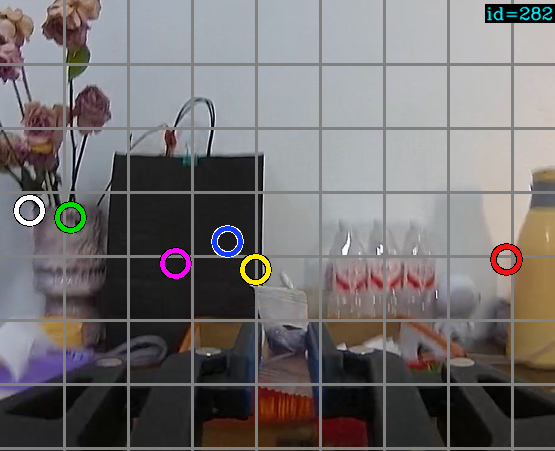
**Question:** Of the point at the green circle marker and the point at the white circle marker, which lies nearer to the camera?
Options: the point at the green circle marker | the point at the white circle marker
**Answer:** the point at the green circle marker

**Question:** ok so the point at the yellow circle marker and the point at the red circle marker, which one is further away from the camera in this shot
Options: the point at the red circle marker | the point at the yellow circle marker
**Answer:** the point at the red circle marker

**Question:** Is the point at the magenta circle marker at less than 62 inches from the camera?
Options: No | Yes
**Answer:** Yes

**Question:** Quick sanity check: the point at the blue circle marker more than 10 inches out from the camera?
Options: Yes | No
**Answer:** Yes

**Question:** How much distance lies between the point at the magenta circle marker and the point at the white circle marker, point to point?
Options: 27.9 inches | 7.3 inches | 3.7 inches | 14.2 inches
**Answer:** 14.2 inches

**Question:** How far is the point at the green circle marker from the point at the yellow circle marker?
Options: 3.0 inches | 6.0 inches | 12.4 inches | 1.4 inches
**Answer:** 12.4 inches

